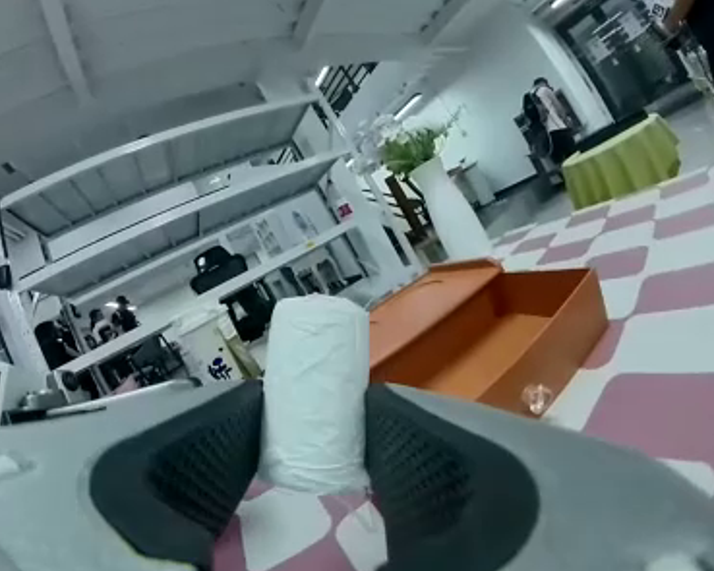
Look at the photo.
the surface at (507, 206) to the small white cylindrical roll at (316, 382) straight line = 4.19 m.
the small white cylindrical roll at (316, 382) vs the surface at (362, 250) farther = The surface at (362, 250).
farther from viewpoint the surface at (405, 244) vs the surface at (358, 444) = The surface at (405, 244).
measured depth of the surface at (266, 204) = 1.91 m.
